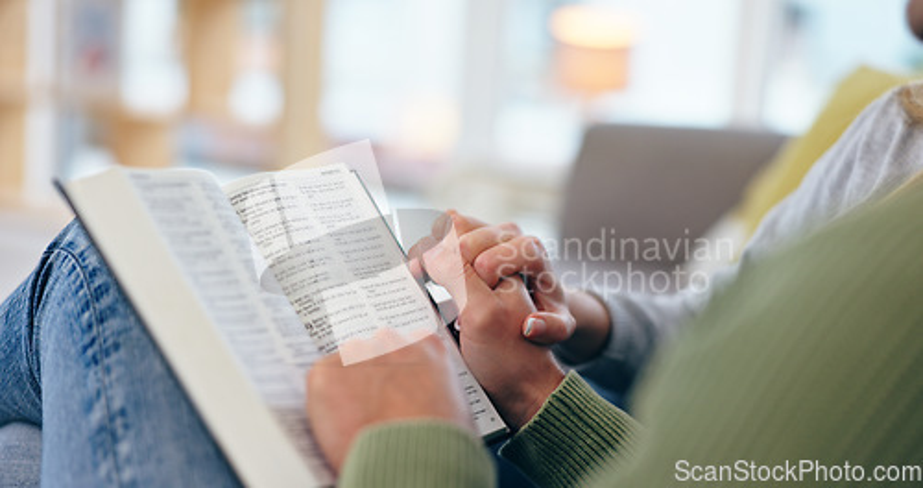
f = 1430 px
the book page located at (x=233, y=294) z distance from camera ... 74 cm
